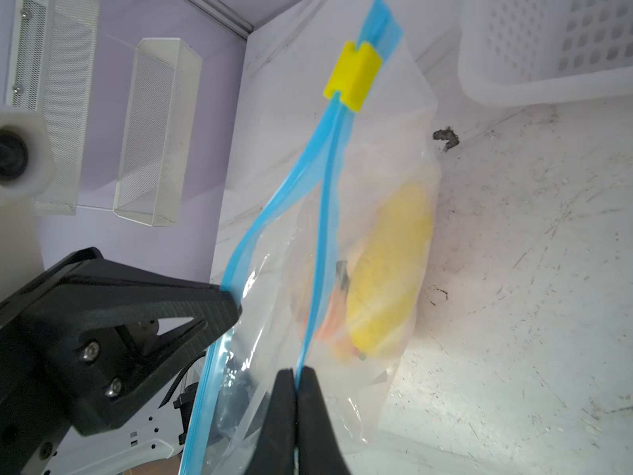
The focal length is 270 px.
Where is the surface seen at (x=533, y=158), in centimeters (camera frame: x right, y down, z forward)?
(20.2, -6.9, 26.8)

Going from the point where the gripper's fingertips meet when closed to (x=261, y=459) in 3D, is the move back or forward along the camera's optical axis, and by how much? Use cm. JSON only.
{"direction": "back", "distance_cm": 3.6}

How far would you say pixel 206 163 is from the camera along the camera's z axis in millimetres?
673

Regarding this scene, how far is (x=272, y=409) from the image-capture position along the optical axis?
0.241 ft

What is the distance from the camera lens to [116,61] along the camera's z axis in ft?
1.627

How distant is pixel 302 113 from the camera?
1.614 feet

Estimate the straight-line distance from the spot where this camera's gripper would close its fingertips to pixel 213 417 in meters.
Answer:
0.073

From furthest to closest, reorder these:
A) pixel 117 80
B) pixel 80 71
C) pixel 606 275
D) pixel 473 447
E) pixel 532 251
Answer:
pixel 117 80
pixel 80 71
pixel 473 447
pixel 532 251
pixel 606 275

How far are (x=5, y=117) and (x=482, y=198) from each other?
13.85 inches

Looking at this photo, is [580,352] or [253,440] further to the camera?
[580,352]

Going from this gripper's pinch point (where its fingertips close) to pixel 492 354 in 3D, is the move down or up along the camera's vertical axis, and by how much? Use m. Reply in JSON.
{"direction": "down", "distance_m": 0.058}

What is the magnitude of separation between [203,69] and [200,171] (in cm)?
23.3

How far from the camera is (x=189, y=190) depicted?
2.155 ft

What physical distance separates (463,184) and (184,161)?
1.609 feet

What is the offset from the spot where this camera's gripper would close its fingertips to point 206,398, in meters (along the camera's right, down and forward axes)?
(-0.048, 0.031, 0.042)

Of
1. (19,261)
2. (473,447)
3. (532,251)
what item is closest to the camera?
(19,261)

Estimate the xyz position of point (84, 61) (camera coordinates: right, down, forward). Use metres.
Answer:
(-0.370, -0.261, 0.384)

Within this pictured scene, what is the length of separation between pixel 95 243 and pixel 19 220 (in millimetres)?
556

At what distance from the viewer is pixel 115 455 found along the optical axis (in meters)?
0.340

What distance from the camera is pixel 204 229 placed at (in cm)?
70.3

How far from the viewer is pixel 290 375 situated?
0.286 ft

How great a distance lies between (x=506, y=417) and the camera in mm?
270

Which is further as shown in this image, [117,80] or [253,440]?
[117,80]

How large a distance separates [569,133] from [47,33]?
0.749m

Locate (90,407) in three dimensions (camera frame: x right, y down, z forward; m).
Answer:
(-0.101, 0.071, 0.113)

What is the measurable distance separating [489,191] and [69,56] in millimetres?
595
